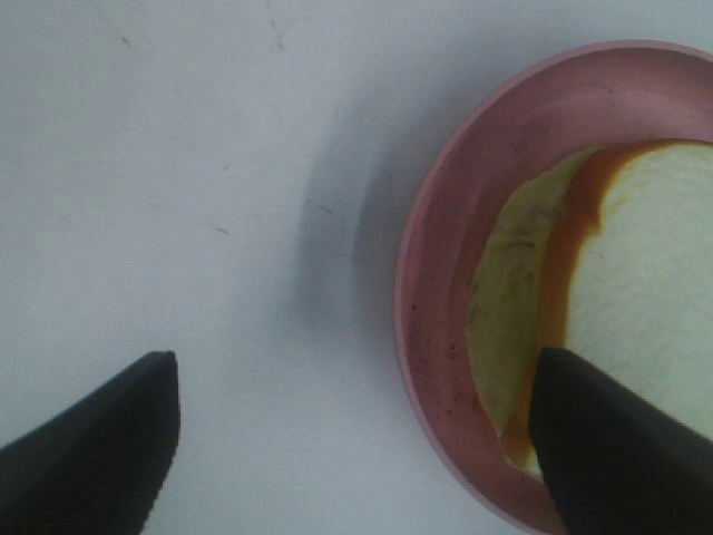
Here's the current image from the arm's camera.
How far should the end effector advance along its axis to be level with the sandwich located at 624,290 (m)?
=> 0.09 m from the fingertips.
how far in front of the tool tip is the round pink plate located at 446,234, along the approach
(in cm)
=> Something like 13 cm.
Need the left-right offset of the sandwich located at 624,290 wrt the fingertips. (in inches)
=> About 4 in right, I think.
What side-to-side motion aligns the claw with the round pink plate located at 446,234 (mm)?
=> Roughly 43 mm right for the round pink plate located at 446,234.
